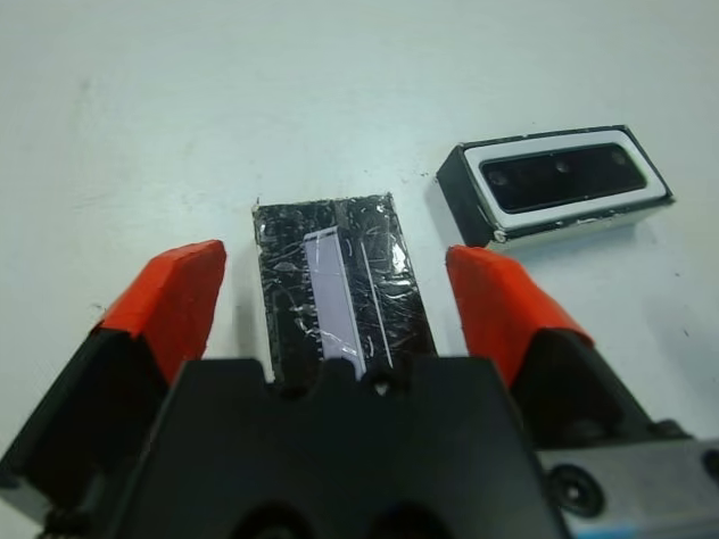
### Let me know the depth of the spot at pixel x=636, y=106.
approx. 25.1 cm

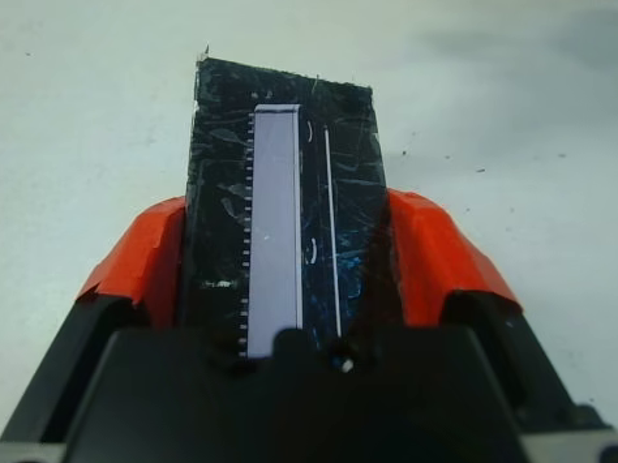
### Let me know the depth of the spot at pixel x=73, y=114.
approx. 18.1 cm

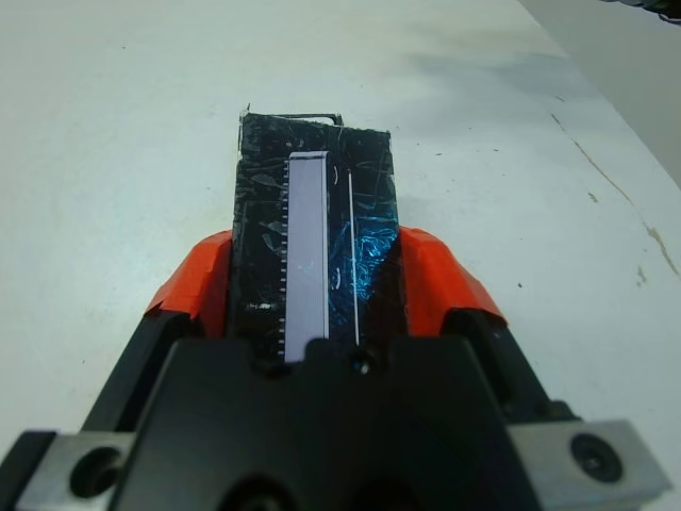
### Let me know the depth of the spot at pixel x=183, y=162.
approx. 19.3 cm

